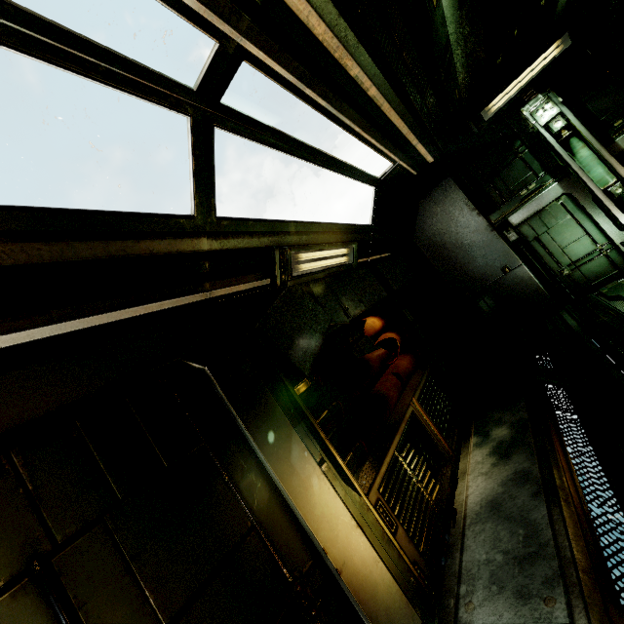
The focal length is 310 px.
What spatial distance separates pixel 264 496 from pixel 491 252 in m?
7.72

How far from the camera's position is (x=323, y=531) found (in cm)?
181

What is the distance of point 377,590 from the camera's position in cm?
183

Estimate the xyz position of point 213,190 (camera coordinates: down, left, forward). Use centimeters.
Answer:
(-84, 69, 216)

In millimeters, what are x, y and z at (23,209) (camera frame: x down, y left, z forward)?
(-432, 1209, 1310)

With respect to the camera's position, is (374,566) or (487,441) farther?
(487,441)

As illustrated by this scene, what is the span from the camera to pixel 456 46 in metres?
4.28

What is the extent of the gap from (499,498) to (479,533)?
0.38m

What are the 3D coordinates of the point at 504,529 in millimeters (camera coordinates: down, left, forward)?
(1690, -1494, 2420)

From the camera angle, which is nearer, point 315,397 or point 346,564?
point 346,564

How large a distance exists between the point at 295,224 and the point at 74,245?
78.9 inches

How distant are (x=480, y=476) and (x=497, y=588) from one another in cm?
119

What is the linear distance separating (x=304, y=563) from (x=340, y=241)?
11.2 ft

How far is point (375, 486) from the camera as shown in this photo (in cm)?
243

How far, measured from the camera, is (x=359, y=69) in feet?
8.30

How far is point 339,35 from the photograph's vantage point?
2.13 m

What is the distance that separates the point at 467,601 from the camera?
2111mm

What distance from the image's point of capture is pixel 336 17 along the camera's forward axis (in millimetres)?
1994

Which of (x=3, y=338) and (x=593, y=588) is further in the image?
(x=593, y=588)

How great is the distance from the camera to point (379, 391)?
11.2 ft

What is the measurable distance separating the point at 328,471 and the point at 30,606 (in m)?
1.46

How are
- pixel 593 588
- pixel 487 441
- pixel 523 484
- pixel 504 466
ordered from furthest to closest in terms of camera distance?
pixel 487 441
pixel 504 466
pixel 523 484
pixel 593 588

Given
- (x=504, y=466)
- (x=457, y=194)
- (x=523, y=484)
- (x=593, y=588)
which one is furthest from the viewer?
(x=457, y=194)
